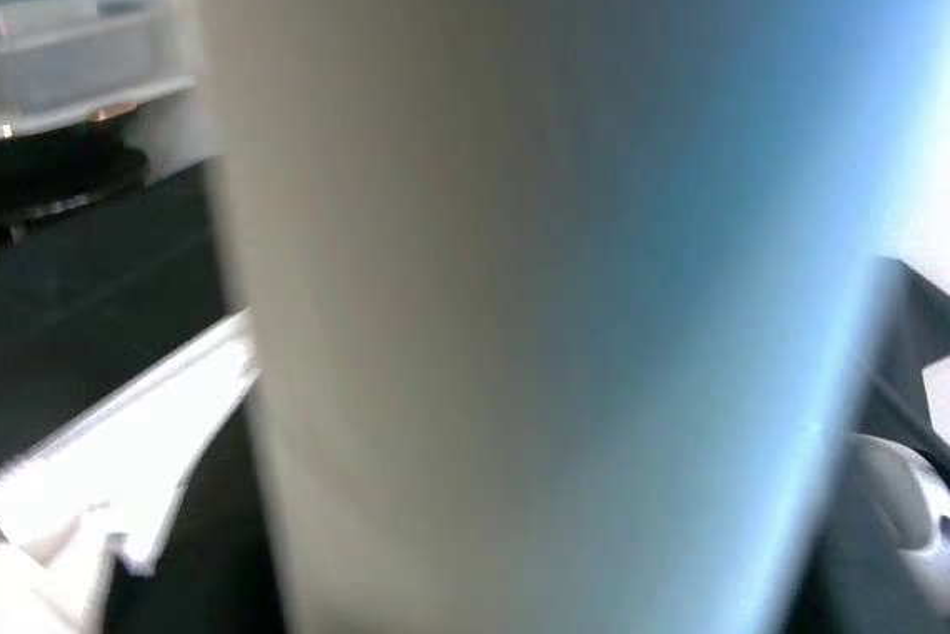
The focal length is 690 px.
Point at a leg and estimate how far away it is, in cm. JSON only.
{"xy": [550, 237], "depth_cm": 5.3}
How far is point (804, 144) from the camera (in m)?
0.05
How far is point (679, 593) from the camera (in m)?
0.07
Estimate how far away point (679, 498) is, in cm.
6.1
